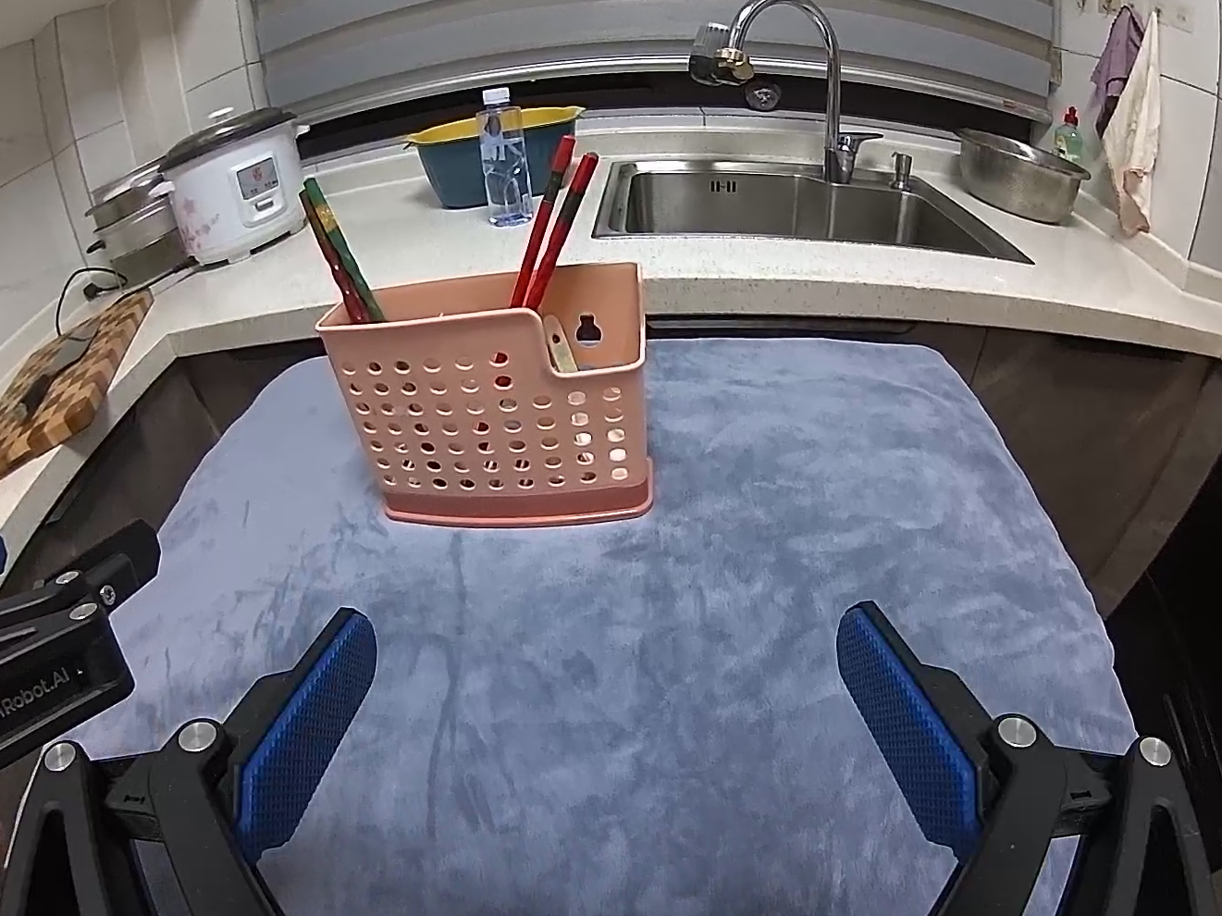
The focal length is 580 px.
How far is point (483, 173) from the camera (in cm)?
70.6
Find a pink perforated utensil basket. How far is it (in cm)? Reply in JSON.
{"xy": [467, 423], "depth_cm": 31.5}
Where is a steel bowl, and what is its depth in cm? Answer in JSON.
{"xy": [1007, 172], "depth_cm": 68.8}
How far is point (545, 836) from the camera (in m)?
0.210
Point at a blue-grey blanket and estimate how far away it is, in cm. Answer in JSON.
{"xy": [606, 795], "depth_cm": 22.3}
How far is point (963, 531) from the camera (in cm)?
31.0
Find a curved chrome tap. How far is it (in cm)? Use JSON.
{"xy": [720, 60], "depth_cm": 62.9}
